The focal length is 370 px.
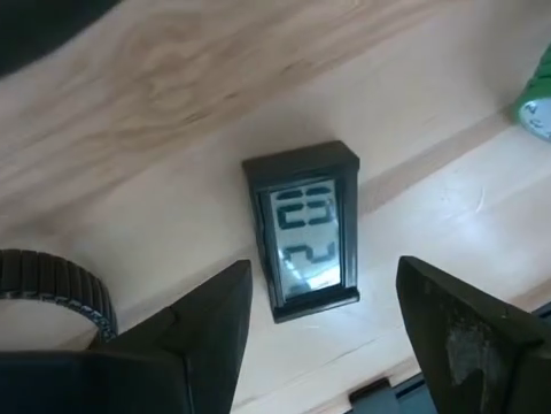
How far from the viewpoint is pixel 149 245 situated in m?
0.130

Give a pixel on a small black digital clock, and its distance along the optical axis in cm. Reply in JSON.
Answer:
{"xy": [304, 244], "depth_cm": 13.1}

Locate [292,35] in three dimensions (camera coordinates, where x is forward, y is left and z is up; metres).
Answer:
(0.105, -0.005, 0.049)

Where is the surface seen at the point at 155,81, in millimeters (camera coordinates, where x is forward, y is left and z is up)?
(104, 33, 34)

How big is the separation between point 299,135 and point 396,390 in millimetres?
179

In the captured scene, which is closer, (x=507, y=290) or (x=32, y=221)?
(x=32, y=221)

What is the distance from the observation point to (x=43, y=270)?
0.116 m

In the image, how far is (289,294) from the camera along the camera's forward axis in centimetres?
14.2

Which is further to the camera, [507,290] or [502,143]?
[507,290]

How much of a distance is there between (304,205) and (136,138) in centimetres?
5.5

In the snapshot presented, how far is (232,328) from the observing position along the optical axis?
0.266 ft

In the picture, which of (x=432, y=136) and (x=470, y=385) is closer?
(x=470, y=385)

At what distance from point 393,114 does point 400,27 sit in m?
0.027

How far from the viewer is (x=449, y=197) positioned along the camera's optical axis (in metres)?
0.152

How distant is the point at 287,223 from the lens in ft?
0.409

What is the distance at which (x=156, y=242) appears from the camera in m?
0.130

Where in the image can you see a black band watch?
(23,292)

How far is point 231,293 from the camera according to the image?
0.081 metres

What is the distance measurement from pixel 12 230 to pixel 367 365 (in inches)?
6.93
